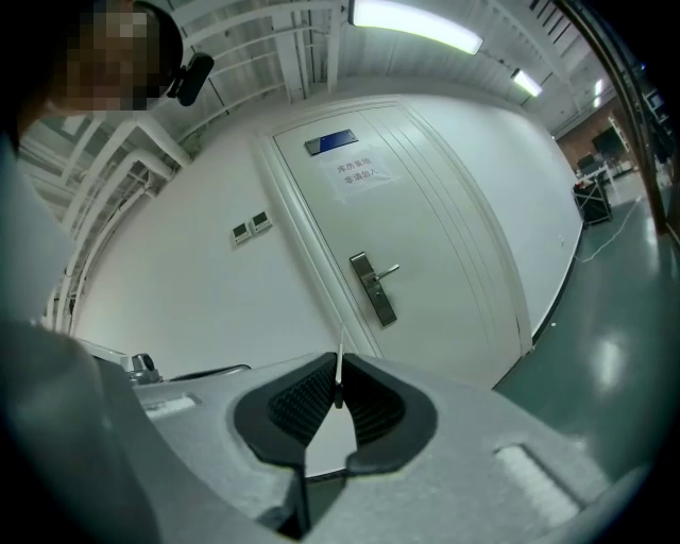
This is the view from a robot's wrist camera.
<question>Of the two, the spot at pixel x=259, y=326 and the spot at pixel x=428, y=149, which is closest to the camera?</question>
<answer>The spot at pixel x=259, y=326, it seems.</answer>
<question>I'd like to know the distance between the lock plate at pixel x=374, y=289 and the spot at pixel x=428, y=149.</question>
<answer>Around 89.2 cm, point to point.</answer>
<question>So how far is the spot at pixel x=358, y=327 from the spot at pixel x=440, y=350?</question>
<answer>Approximately 42.7 cm.</answer>
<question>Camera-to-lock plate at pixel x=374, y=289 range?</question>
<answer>Roughly 66.4 cm from the viewpoint.</answer>
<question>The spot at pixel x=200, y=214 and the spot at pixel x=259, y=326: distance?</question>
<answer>66.8 cm</answer>
